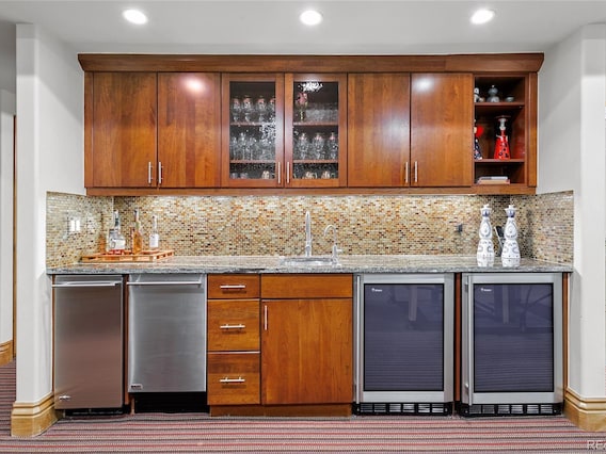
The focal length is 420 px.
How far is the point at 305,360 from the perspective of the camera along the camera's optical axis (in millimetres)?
2647

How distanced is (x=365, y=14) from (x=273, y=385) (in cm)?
230

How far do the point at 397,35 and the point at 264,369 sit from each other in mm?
2281

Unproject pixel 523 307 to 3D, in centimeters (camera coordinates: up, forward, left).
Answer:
(-51, 263, -139)

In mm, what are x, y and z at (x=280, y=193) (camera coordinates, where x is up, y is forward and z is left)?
(243, 3051, 164)

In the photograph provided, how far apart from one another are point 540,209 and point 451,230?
65cm

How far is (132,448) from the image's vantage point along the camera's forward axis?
7.76ft

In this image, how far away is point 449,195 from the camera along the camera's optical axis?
3.26 m

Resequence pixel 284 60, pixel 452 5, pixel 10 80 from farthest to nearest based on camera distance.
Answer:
pixel 10 80
pixel 284 60
pixel 452 5

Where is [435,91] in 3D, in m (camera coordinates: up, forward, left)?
(0.97, 2.98, -0.95)

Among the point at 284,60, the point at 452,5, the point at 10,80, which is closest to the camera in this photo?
the point at 452,5

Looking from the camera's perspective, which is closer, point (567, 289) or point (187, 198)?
point (567, 289)

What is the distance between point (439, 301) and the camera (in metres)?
2.64

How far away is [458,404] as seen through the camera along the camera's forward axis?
271 cm

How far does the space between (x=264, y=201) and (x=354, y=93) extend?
43.0 inches

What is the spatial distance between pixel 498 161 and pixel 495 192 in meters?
0.24

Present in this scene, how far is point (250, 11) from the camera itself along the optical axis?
7.87 feet

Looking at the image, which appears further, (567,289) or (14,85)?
(14,85)

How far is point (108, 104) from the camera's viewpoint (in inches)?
119

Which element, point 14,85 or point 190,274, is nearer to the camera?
point 190,274

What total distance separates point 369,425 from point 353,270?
0.95 metres

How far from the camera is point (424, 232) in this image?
335cm

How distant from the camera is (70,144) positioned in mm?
2889
